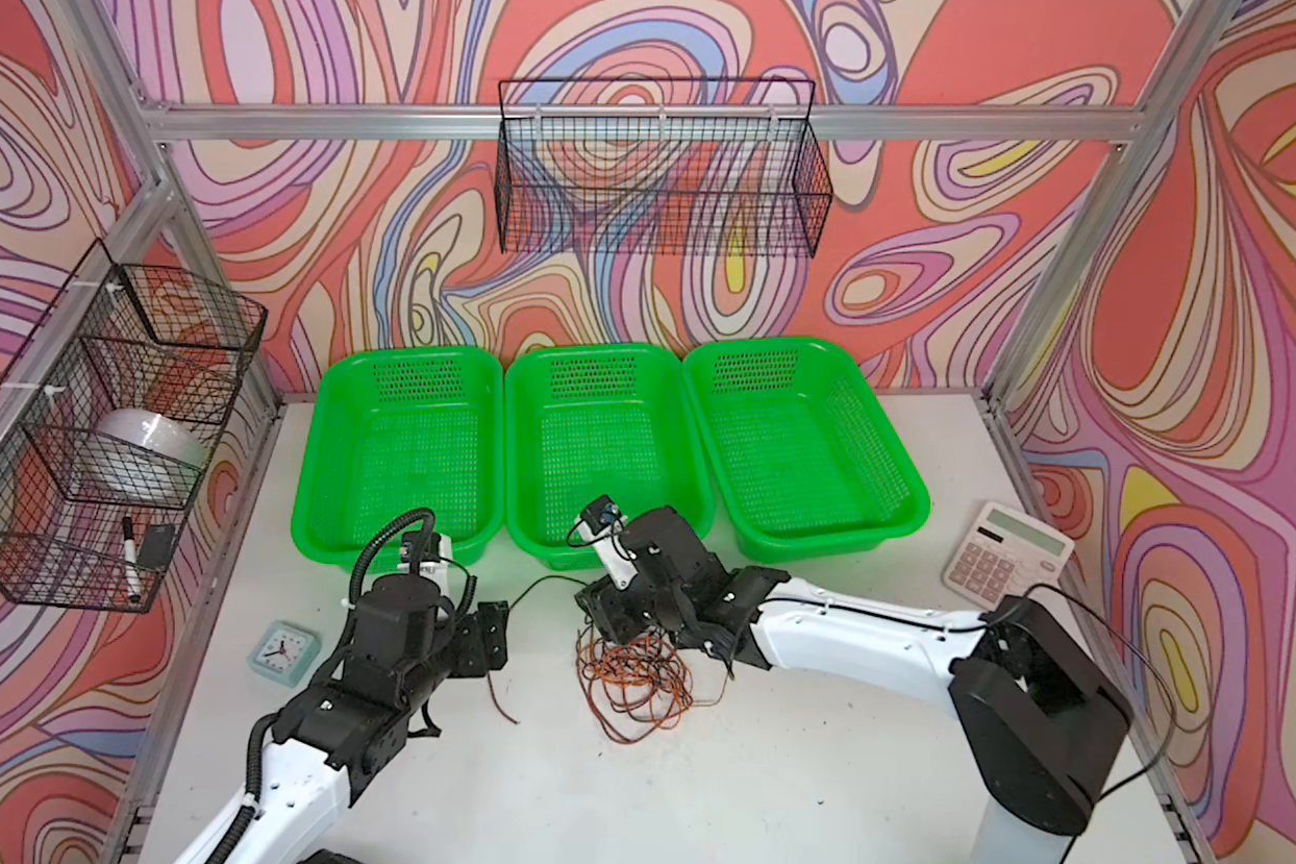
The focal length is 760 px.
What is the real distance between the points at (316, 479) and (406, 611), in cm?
46.7
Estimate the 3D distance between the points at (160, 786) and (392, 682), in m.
0.442
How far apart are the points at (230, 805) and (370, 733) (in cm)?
10.0
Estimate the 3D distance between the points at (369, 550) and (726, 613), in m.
0.299
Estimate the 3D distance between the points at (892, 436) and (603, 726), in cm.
56.7
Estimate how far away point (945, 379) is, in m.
1.297
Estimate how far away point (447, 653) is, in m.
0.709
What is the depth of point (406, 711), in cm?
60.8
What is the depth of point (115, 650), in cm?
86.1
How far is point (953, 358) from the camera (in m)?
1.257
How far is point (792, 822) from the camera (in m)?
0.823
